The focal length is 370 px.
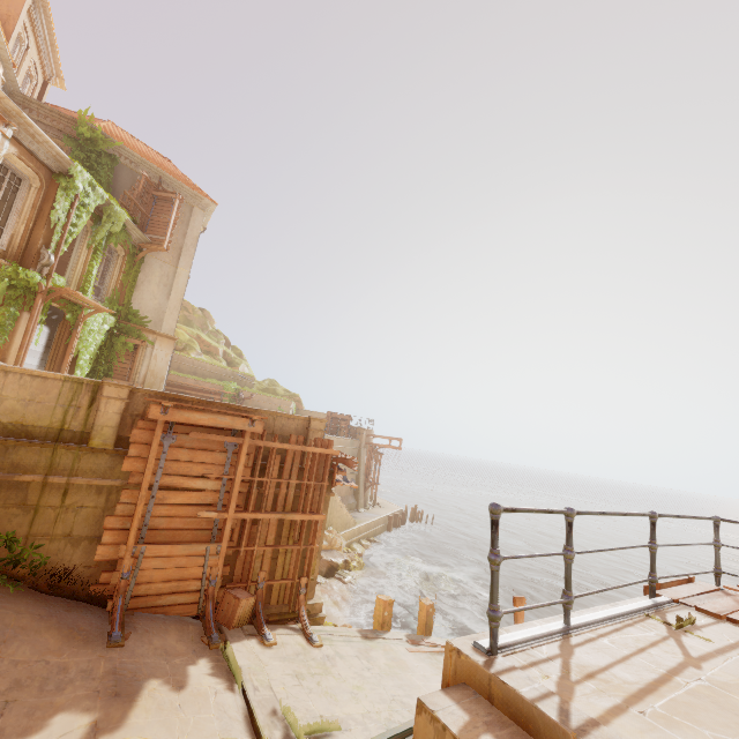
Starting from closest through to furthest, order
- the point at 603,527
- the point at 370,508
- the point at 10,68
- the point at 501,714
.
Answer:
the point at 501,714 < the point at 10,68 < the point at 370,508 < the point at 603,527

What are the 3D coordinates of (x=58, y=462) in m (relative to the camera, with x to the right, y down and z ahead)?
(-6.63, 1.98, 7.87)

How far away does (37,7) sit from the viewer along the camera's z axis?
628 inches

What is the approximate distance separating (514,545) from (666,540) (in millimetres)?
37949

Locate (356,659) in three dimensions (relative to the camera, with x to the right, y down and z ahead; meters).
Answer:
(-0.32, 7.09, 9.02)

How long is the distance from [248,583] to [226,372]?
904 inches

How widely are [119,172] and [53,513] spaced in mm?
17764

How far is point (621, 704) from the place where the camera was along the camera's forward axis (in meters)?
2.25

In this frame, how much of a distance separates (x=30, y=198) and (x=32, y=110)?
22.7 feet

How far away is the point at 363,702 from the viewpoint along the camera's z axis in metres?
7.45

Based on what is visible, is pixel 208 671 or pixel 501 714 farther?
pixel 208 671

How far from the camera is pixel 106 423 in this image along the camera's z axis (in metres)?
8.38

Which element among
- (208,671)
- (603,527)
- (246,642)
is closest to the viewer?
(208,671)

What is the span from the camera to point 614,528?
63.5 m

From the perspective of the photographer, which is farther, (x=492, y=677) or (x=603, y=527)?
(x=603, y=527)

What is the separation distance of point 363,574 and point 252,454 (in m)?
15.2

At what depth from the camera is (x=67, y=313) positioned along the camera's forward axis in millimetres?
15273

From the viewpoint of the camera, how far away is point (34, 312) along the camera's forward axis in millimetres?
12969

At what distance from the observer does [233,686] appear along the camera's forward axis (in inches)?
264

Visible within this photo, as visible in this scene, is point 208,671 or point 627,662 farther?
point 208,671

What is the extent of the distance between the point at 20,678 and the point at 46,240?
13.8 metres

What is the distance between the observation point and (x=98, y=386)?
8438 millimetres

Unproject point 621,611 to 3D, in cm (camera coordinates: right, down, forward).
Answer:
(253, 243, 371)
